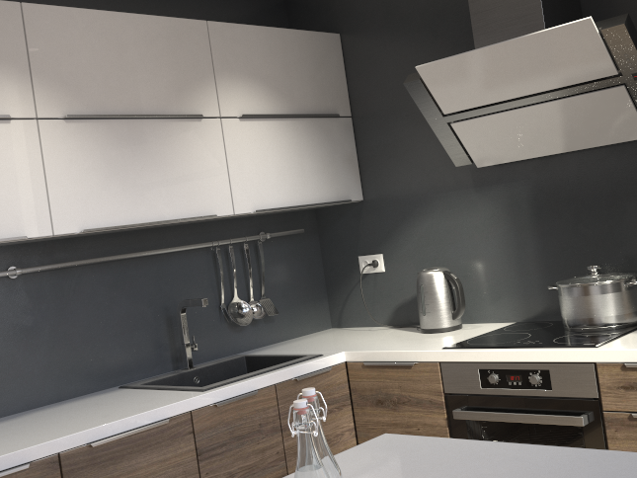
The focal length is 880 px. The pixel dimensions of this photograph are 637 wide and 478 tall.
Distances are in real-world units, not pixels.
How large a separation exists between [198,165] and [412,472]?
1.94 meters

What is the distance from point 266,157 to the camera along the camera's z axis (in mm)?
3688

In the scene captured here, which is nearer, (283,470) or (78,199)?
(78,199)

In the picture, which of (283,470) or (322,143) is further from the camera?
(322,143)

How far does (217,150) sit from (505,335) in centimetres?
133

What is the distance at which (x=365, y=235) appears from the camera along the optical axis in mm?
4150

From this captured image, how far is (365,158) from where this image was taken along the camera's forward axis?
4.10m

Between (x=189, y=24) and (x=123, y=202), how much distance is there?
2.64ft

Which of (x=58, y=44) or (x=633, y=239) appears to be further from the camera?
(x=633, y=239)

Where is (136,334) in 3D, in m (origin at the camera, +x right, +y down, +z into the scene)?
(-0.73, 0.38, 3.51)

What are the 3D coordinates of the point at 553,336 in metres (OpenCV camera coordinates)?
(0.83, 0.35, 3.14)

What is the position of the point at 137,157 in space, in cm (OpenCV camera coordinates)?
(-67, -30, 320)

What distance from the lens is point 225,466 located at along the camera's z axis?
301 centimetres

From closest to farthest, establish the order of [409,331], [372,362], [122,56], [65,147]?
[65,147] → [122,56] → [372,362] → [409,331]

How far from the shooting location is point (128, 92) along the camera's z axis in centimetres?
320

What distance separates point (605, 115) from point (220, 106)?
1473 mm

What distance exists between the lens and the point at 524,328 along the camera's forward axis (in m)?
3.42

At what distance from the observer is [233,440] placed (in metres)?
3.05

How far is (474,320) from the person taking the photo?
3.80 m

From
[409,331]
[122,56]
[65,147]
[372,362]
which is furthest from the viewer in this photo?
[409,331]

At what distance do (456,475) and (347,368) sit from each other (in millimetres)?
1861

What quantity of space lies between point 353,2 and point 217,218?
1.25 meters

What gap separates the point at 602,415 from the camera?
283 cm
